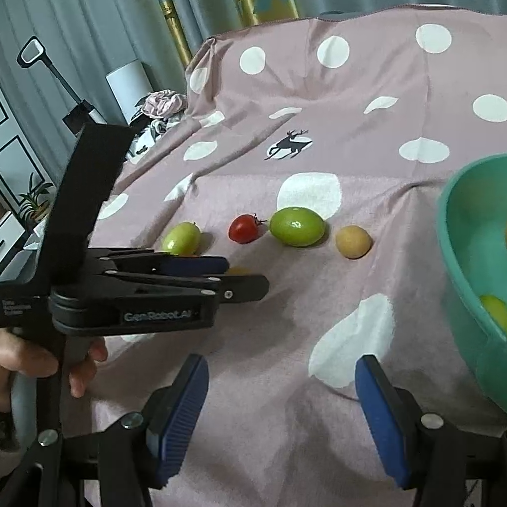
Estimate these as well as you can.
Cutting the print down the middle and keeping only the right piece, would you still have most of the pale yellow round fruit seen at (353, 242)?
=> Yes.
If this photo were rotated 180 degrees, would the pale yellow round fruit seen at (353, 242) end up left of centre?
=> Yes.
